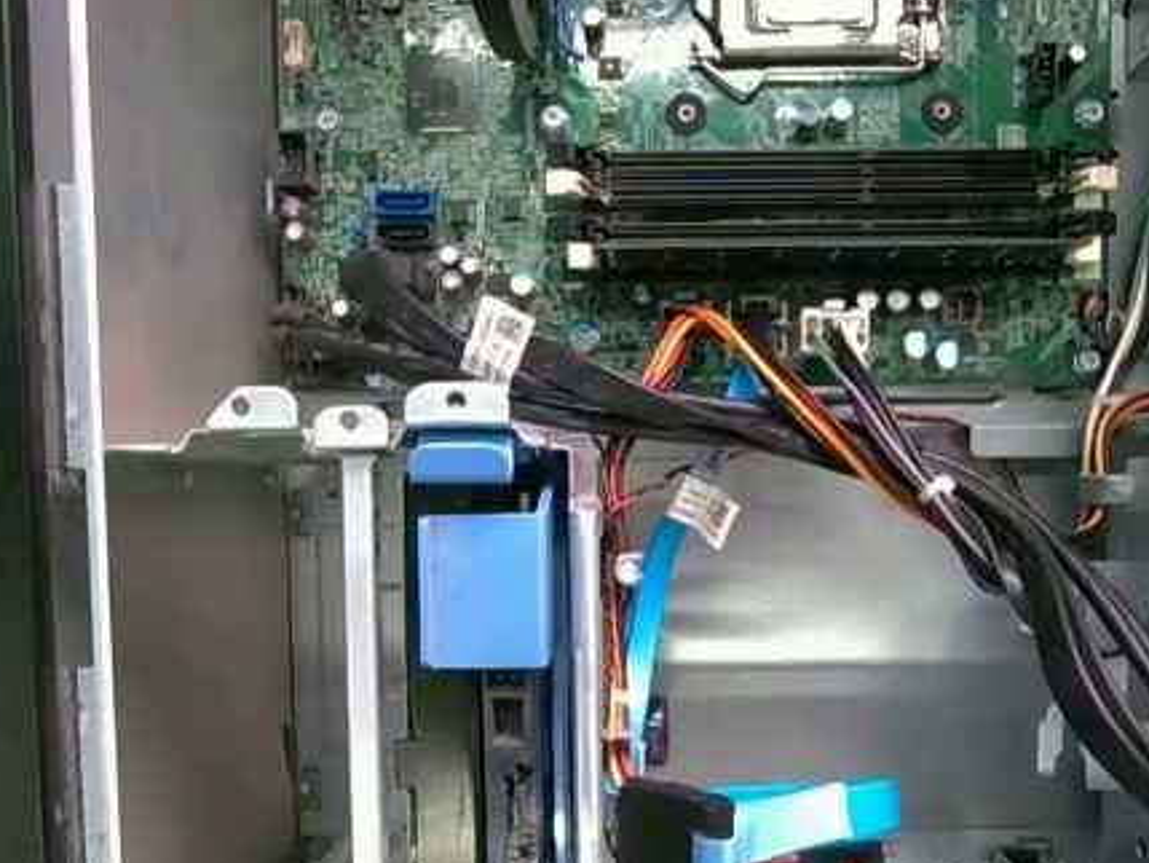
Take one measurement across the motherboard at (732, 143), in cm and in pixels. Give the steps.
True size ~ 24.0 cm
Endpoints: (282, 143), (1107, 143)
Size in pixels = 1107 - 282 = 825 px
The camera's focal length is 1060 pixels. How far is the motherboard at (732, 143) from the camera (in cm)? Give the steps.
Distance from the camera = focal length * true size / size in pixels = 1060 * 24.0 / 825 = 30.8 cm
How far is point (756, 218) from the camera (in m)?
0.306
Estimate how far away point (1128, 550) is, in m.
0.288
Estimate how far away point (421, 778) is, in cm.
18.6
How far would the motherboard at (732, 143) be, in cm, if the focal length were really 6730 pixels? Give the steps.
Distance from the camera = focal length * true size / size in pixels = 6730 * 24.0 / 825 = 195.8 cm
